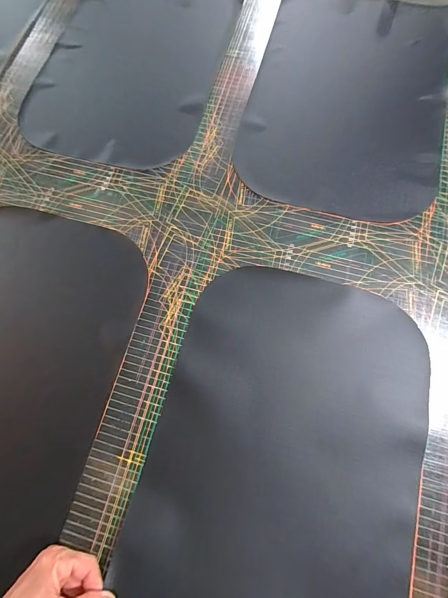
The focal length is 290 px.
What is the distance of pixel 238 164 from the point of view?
457mm

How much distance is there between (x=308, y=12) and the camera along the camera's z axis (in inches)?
19.86

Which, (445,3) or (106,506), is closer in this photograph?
(106,506)

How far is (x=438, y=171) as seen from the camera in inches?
17.00

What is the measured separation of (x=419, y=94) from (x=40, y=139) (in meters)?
0.647

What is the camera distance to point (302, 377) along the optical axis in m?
0.393

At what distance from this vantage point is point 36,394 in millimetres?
436

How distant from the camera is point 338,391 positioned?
381 mm

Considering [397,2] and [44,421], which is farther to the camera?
[397,2]

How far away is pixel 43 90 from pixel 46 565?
0.677 meters

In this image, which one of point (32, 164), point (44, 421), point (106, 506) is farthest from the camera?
point (32, 164)

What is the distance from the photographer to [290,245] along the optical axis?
42.7 centimetres

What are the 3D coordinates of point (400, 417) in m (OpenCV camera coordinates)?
(0.219, 0.144, 0.367)

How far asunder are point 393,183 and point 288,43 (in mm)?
327

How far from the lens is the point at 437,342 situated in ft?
1.267

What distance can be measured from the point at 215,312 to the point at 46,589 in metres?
0.328

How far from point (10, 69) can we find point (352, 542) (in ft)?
2.887

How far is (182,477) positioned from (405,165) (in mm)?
556

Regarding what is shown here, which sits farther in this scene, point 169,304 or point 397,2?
point 397,2

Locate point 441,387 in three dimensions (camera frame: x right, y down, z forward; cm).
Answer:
(28.0, 11.2, 37.6)

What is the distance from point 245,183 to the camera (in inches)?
17.74

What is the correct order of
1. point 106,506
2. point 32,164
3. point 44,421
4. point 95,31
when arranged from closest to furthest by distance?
point 106,506
point 44,421
point 32,164
point 95,31

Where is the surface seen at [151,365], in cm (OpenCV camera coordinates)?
(-9.9, 8.8, 41.0)
